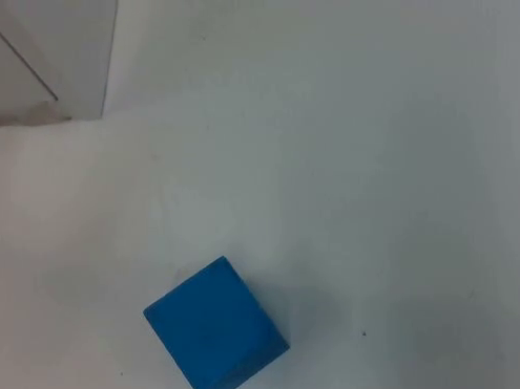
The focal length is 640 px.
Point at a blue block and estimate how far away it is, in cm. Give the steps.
Pixel: (212, 325)
Opposite edges: (182, 283), (248, 377)
Size in pixels = √((248 − 182)² + (377 − 283)²) = 115 px
Real size ≈ 6.0 cm
Depth = focal length × real size / size in pixels = 640 × 6.0 / 115 = 33.4 cm
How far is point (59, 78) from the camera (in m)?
0.35
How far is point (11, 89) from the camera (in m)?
0.36
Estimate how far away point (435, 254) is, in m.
0.36
